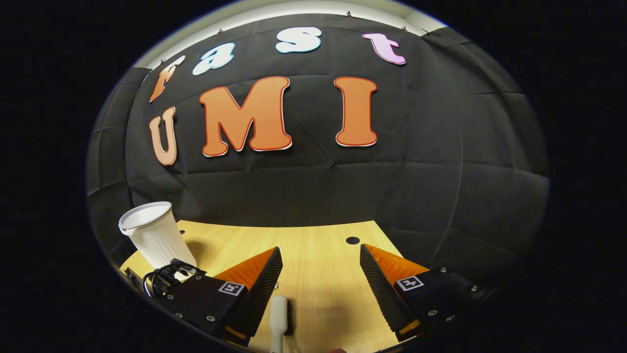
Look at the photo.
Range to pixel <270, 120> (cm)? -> Depth: 46.1 cm.
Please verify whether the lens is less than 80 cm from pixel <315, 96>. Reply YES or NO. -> YES
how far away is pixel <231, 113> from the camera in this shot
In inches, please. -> That's 17.0 in.
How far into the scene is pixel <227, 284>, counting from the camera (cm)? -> Somewhere near 6.4 cm.
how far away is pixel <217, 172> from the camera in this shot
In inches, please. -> Around 20.0 in.
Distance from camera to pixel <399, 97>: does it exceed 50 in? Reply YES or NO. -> NO
